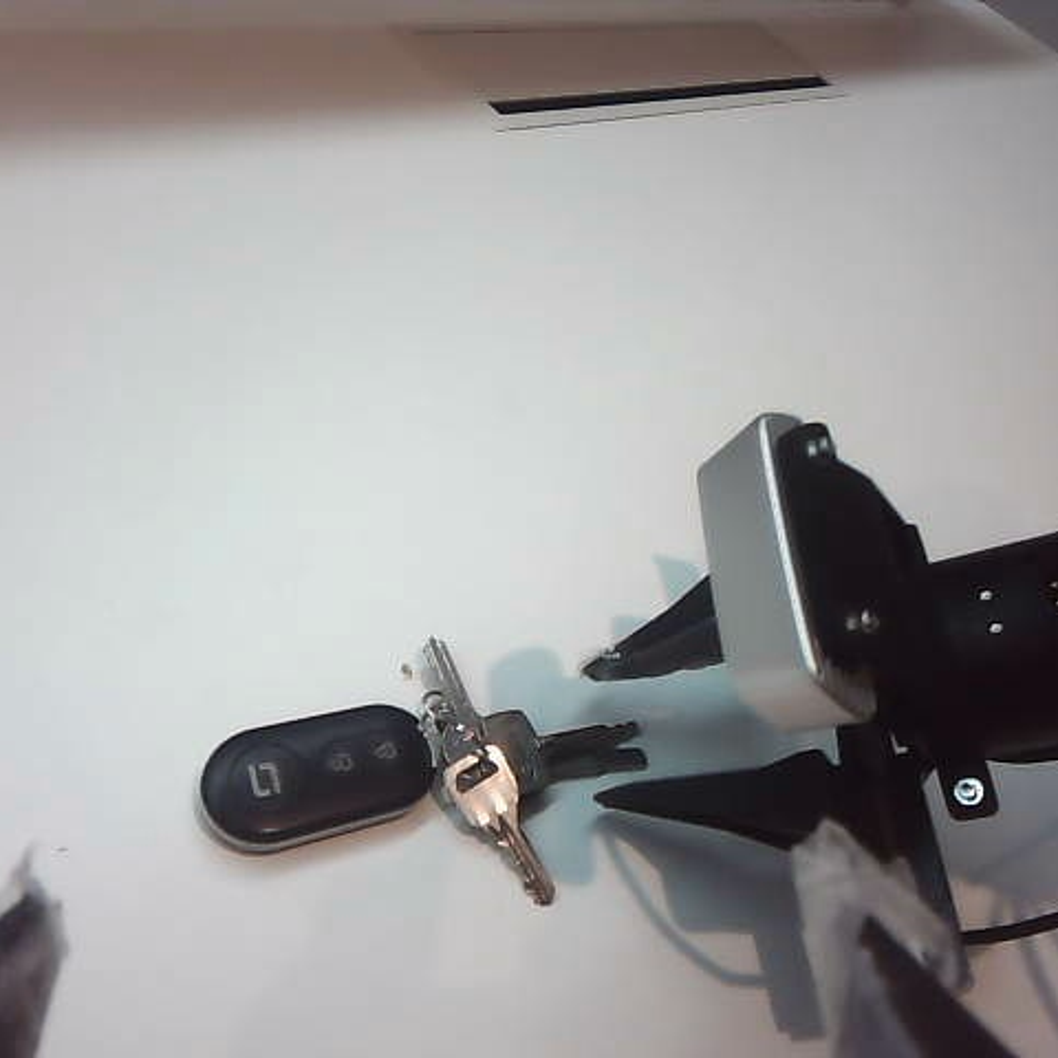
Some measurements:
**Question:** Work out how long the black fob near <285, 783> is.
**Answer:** At its longest, the black fob near <285, 783> measures roughly 66 millimeters.

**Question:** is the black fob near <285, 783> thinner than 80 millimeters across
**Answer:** yes

